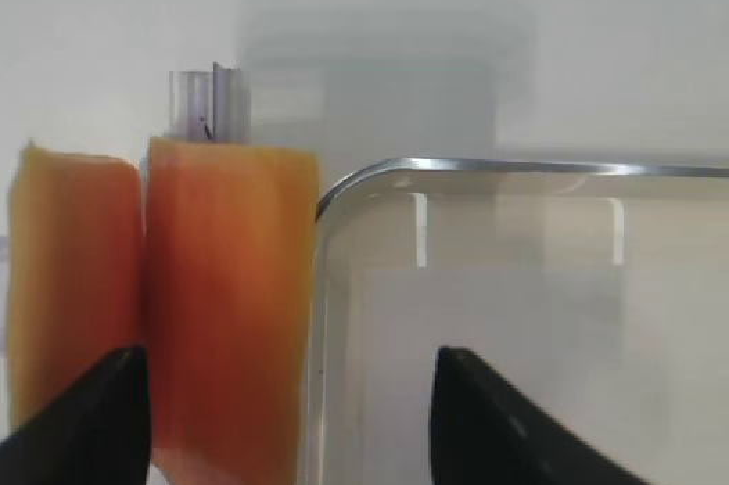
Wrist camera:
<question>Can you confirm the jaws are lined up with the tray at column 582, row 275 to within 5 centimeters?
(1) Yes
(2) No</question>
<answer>(2) No</answer>
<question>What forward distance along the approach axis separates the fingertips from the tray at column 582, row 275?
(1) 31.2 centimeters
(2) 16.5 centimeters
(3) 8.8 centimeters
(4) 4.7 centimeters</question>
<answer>(3) 8.8 centimeters</answer>
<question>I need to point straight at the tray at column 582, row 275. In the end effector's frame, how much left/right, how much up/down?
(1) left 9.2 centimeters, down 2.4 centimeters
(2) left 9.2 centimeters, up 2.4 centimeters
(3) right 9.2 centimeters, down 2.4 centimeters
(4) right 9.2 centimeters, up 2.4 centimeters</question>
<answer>(3) right 9.2 centimeters, down 2.4 centimeters</answer>
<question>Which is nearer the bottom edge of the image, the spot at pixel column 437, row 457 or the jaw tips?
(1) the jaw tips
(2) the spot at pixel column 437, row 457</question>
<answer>(2) the spot at pixel column 437, row 457</answer>
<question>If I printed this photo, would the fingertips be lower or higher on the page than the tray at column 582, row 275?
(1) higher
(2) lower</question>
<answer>(2) lower</answer>
